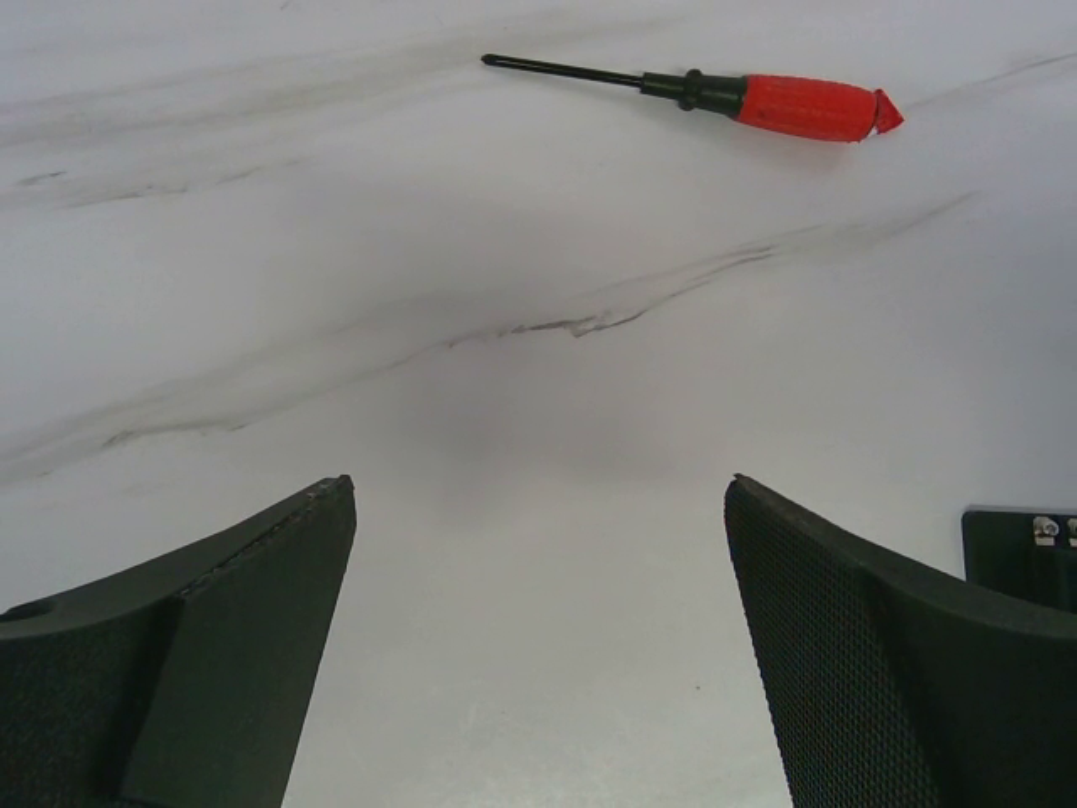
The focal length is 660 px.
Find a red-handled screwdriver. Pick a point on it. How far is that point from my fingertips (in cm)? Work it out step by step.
Where the fingertips would meet: pixel (510, 486), depth ≈ 15.0 cm
Red-handled screwdriver: pixel (805, 108), depth ≈ 27.1 cm
Ahead = object depth - fingertip depth = 27.1 - 15.0 = 12.1 cm
Right of the fingertips ≈ 11.7 cm
Down from the fingertips ≈ -14.2 cm
Total distance = √(ahead² + right² + down²) = √(12.1² + 11.7² + (-14.2)²) = 22.0 cm
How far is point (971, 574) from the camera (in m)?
0.258
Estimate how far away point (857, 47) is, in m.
0.301
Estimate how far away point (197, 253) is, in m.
0.252
